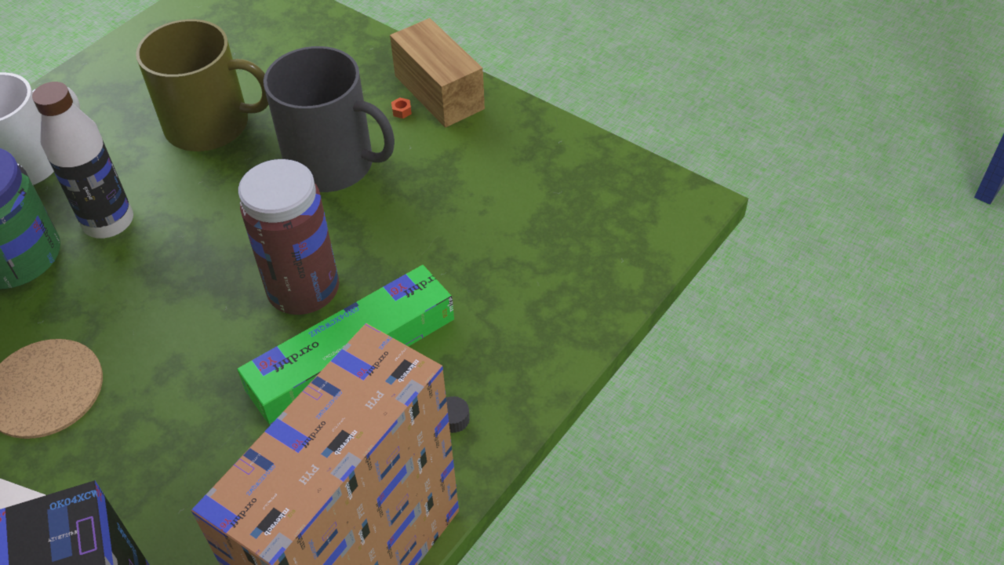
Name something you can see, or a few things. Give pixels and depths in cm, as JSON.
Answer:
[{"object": "box", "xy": [312, 348], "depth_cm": 89.4}, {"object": "cap", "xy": [457, 413], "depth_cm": 87.4}]

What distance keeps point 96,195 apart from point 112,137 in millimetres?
152

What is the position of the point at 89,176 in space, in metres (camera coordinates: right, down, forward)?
(-0.373, -0.095, 0.967)

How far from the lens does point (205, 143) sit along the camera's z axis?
1.092 meters

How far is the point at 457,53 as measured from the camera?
110.3 centimetres

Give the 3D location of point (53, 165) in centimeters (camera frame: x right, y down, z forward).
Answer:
(-40.1, -10.5, 95.6)

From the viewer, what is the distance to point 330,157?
1.024 metres

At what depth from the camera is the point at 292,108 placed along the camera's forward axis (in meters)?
0.976

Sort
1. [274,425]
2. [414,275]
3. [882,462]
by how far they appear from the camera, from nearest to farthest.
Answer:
1. [274,425]
2. [414,275]
3. [882,462]

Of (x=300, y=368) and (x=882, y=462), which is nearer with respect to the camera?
(x=300, y=368)

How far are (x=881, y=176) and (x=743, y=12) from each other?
21.90 inches

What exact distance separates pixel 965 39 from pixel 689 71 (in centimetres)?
61.6

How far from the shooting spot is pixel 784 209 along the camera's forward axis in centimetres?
202.0

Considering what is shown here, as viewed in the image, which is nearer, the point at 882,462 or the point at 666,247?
the point at 666,247

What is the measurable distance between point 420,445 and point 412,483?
3.4cm

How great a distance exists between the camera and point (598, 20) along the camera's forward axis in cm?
239.6

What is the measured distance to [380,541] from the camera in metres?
0.720

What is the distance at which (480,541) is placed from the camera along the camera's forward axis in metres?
1.605
